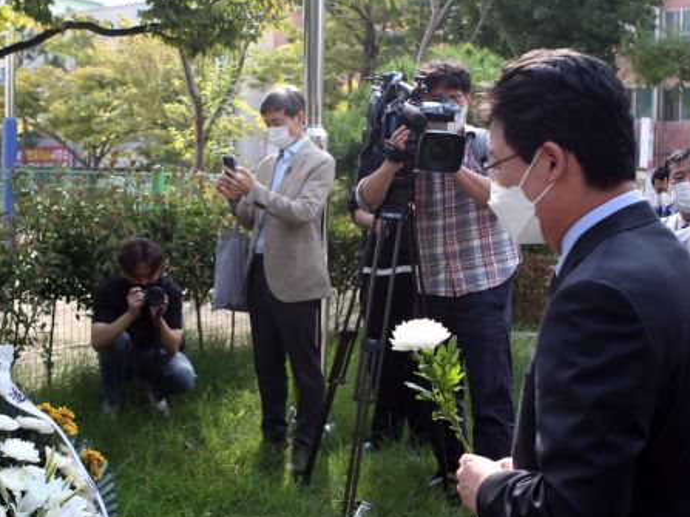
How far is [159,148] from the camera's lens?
2572 centimetres

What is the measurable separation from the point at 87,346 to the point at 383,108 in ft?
10.9

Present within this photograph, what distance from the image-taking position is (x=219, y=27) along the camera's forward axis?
8910 mm

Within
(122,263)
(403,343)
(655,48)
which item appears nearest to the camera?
(403,343)

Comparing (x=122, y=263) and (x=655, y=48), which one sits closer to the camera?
(x=122, y=263)

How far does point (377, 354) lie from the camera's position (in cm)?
428

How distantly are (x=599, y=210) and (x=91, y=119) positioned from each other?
24843 mm

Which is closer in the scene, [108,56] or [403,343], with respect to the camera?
[403,343]

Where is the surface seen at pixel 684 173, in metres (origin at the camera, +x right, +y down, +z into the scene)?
(1.87, -0.47, 5.56)

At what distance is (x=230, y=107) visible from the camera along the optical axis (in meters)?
21.2

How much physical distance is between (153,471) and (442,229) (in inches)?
72.0

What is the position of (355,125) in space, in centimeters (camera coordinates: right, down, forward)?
(10, -123, 908)

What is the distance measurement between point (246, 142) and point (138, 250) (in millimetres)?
24335

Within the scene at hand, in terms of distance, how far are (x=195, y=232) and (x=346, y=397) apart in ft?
5.84

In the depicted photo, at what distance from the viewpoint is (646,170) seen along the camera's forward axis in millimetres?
24015

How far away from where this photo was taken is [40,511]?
2863 mm

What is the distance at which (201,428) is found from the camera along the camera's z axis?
5574mm

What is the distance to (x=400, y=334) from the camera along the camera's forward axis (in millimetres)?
2498

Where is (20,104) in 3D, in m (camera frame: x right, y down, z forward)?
(-8.90, -4.24, 26.19)

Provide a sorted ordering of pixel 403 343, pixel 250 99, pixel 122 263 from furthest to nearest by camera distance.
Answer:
pixel 250 99 > pixel 122 263 > pixel 403 343

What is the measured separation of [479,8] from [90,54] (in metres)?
11.4

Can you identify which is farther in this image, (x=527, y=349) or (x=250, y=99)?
(x=250, y=99)

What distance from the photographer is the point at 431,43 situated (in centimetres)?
1989
